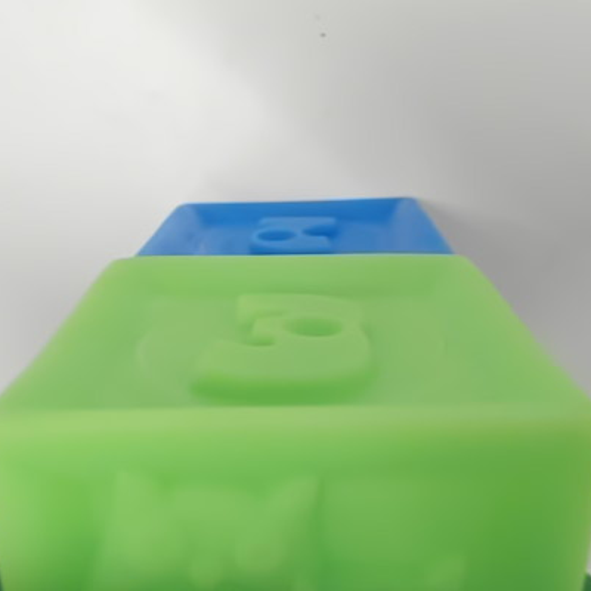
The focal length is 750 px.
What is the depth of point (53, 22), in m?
0.157
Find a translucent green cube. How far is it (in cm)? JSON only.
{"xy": [253, 446], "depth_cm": 7.2}
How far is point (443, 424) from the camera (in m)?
0.072
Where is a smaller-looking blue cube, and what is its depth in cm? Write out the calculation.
Location: (374, 225)
Edge pixels: (160, 228), (433, 225)
Size in the image = √((433 - 160)² + (228 - 225)²) = 273 px
Physical size ≈ 5.5 cm
Distance from the camera = focal length × physical size / size in the image = 750 × 5.5 / 273 = 15.1 cm
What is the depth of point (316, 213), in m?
0.159
